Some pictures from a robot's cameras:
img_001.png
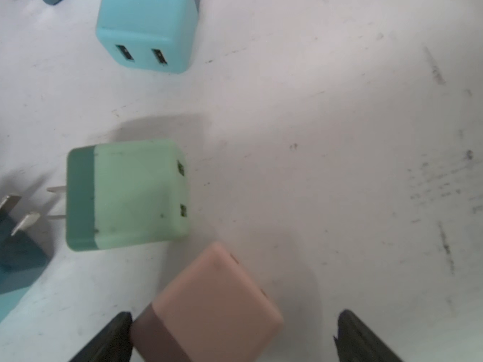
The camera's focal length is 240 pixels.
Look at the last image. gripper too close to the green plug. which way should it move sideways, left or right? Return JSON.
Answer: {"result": "right"}
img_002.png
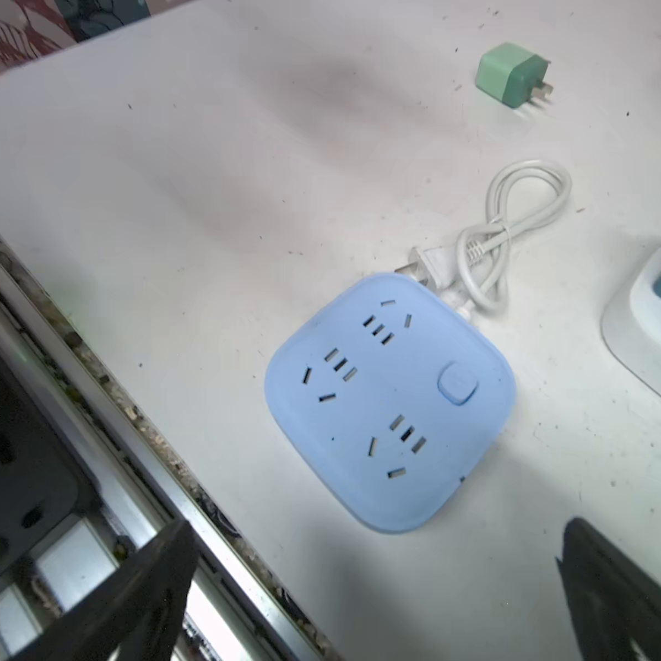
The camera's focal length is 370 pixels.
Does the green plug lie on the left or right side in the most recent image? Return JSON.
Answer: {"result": "right"}
